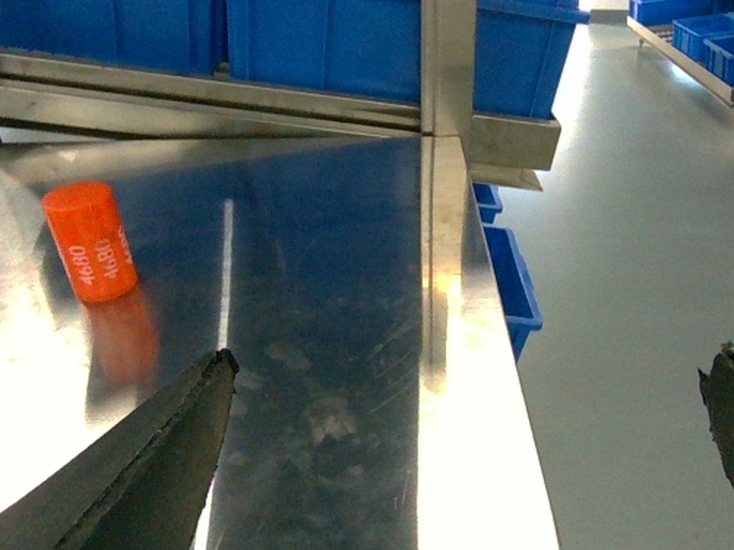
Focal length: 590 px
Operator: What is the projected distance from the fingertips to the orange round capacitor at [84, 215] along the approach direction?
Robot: About 28.9 centimetres along the axis.
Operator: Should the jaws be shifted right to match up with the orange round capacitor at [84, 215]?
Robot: No.
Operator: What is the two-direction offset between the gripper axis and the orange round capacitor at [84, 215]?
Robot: It's 24.9 centimetres left and 12.9 centimetres down in the gripper's frame.
